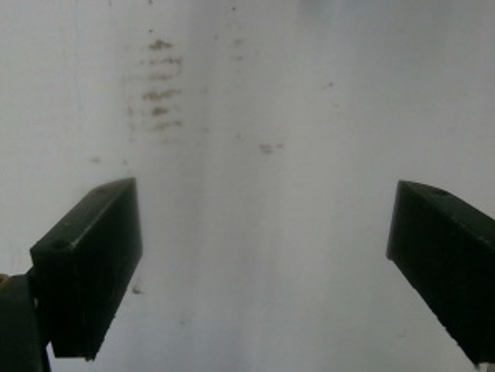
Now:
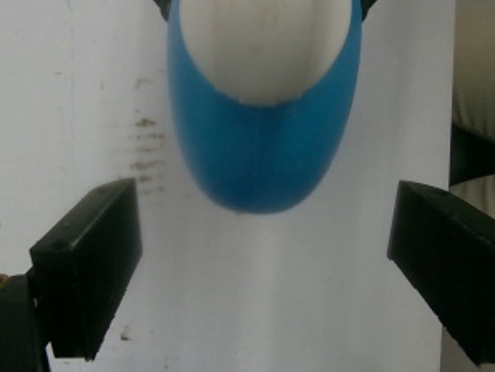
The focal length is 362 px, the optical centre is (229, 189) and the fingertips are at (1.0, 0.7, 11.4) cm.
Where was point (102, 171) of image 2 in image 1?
[110, 105]
